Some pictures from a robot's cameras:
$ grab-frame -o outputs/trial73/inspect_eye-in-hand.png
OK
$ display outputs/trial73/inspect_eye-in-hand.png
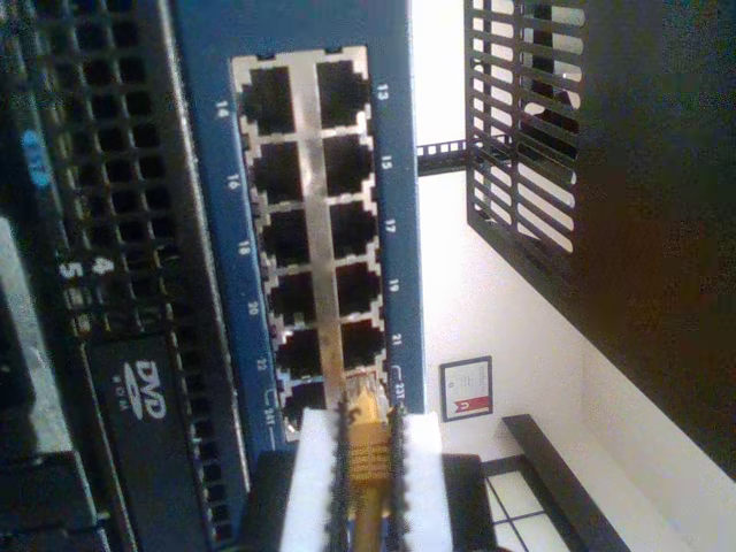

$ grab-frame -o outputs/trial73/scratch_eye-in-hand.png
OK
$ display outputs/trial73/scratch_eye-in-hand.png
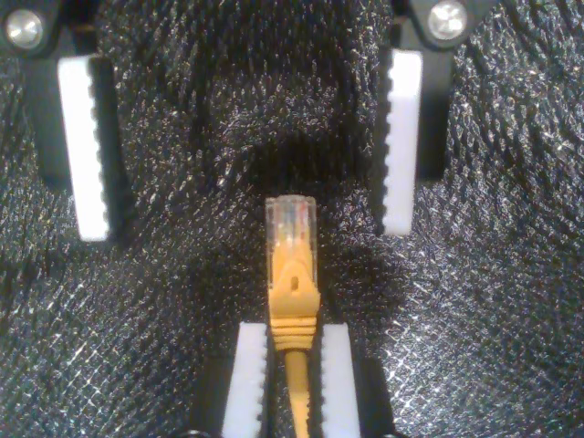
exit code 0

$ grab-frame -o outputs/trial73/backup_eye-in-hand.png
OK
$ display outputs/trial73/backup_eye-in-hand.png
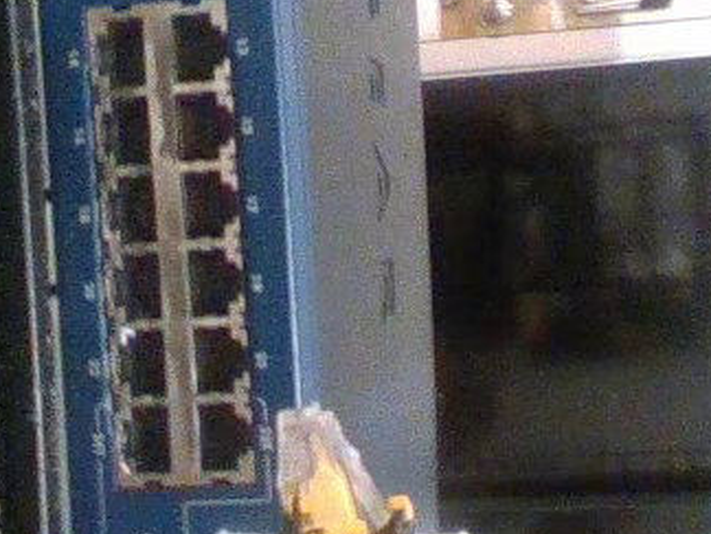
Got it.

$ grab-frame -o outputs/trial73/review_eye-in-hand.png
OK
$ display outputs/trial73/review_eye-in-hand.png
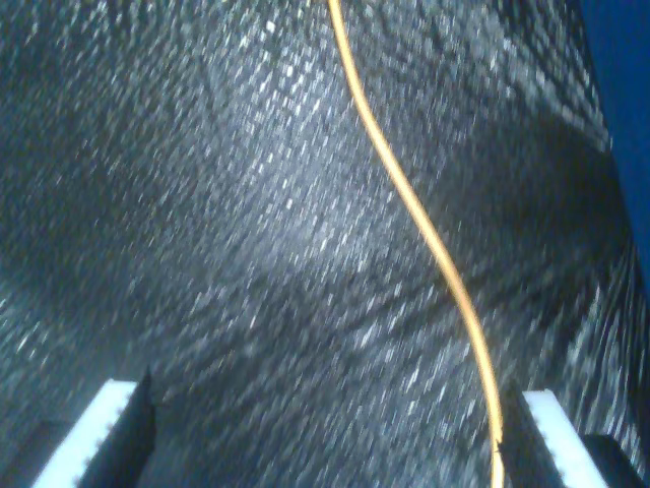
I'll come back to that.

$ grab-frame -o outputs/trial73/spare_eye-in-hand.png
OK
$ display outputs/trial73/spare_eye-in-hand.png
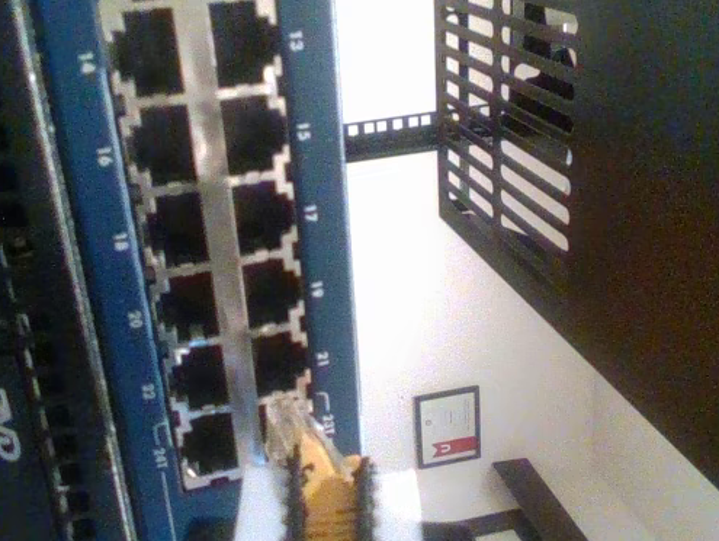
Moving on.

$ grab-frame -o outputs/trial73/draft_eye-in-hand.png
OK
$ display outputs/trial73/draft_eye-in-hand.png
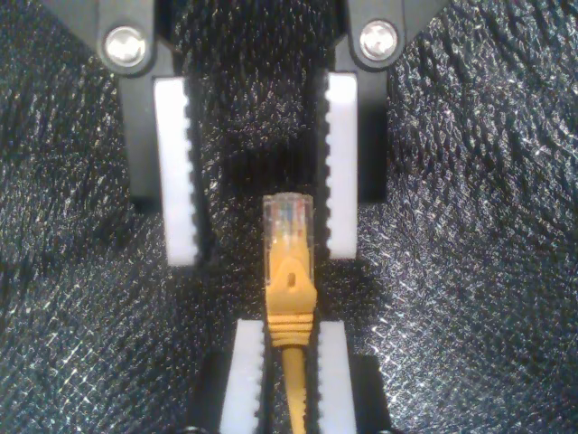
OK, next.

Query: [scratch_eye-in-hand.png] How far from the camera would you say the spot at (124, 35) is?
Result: 381 mm.
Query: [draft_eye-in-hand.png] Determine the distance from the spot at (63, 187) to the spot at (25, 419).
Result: 158 mm.
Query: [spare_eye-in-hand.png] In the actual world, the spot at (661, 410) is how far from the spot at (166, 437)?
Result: 251 mm.
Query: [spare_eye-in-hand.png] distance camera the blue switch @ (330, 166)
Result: 143 mm.
